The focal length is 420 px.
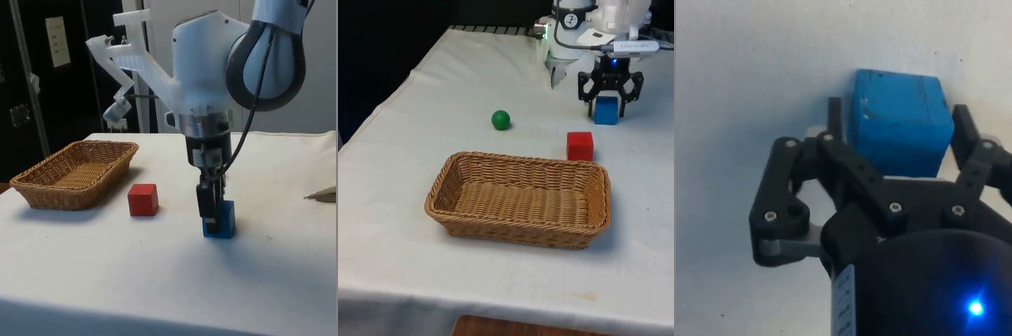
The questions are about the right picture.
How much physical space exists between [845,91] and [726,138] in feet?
0.29

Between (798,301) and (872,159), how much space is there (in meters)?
0.25

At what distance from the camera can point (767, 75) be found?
0.26 m

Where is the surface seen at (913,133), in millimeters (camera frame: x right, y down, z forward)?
(35, -17, 216)

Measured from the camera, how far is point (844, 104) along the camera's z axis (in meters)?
0.27

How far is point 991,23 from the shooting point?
0.23 meters

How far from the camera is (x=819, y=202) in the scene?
1.083ft

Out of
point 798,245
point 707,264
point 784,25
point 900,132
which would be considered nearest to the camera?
point 798,245

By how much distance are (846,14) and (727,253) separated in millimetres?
236

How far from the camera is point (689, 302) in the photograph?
1.403 feet

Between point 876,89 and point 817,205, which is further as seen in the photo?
point 817,205

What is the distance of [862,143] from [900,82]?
0.05 m

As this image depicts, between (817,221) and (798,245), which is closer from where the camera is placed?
(798,245)

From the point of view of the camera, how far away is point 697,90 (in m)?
0.26

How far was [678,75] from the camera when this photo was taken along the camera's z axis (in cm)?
25.6

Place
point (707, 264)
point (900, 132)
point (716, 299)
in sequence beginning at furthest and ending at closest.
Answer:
point (716, 299), point (707, 264), point (900, 132)

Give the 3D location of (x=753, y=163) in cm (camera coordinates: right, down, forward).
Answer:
(-6.4, -0.3, 30.3)

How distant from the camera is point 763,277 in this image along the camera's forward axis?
1.308ft

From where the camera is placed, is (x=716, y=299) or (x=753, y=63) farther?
(x=716, y=299)

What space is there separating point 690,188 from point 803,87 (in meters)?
0.12

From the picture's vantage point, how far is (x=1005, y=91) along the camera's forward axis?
0.866 feet

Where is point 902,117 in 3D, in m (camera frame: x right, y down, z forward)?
(0.029, -0.026, 0.216)
